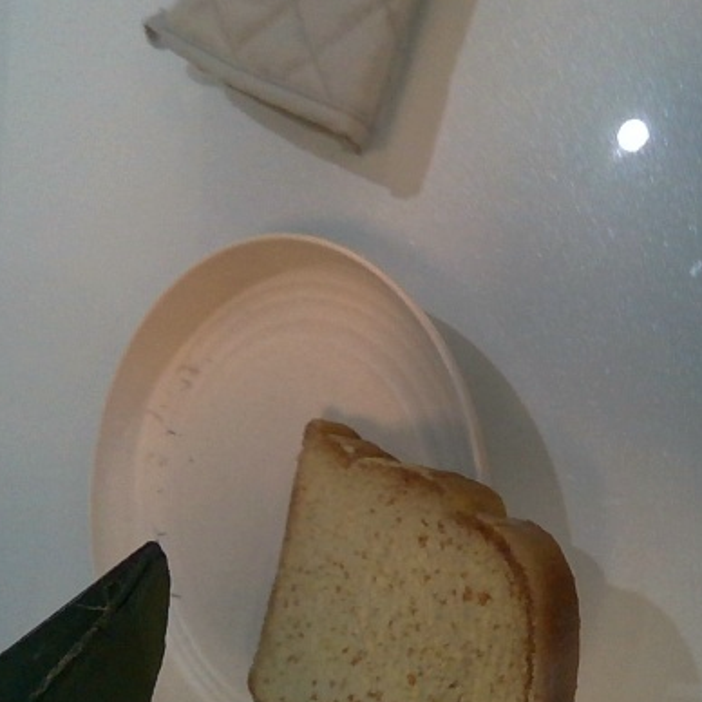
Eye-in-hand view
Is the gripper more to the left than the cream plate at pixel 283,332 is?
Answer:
no
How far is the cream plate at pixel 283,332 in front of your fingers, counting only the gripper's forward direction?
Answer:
about 0.213 metres
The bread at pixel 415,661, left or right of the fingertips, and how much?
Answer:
0.005 metres left
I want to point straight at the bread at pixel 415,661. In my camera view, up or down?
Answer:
down
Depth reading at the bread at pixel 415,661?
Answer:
about 0.211 metres
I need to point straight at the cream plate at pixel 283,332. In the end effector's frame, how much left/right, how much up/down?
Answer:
0.062 metres left, then 0.057 metres down
